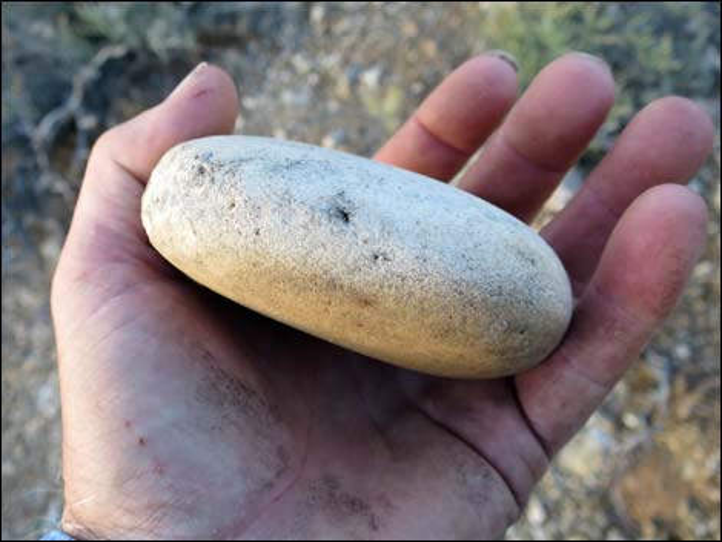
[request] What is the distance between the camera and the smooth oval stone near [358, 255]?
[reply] The smooth oval stone near [358, 255] has a depth from the camera of 214mm.
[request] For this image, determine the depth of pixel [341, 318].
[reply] The depth at pixel [341, 318] is 220mm.
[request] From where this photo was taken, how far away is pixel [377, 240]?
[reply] Seen from the camera, pixel [377, 240] lies at a depth of 214mm.
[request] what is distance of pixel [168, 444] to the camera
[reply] From the viewpoint of this photo, pixel [168, 444] is 220mm away.
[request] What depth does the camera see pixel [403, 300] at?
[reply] The camera sees pixel [403, 300] at a depth of 216mm.
